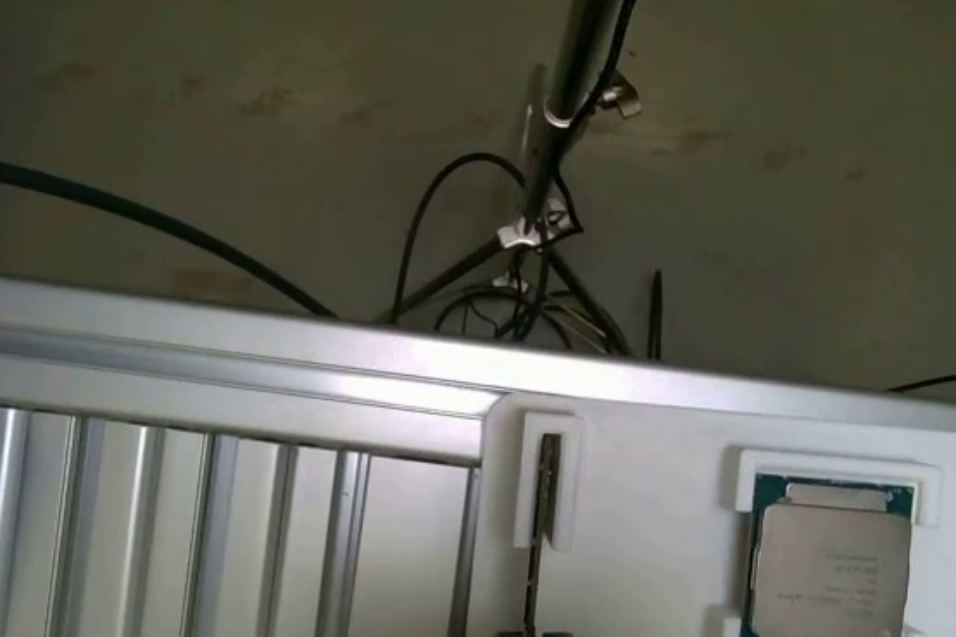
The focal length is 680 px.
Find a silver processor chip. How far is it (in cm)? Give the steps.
Position in the image: (829, 580)
Endpoints: (752, 577), (907, 590)
Span in pixels = √((907 − 752)² + (590 − 577)²) = 156 px
Actual span ≈ 4.3 cm
Distance = focal length × actual span ÷ span in pixels = 680 × 4.3 ÷ 156 = 18.7 cm
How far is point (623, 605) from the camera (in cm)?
19.8
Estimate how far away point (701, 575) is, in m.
0.20
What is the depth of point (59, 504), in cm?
20.3
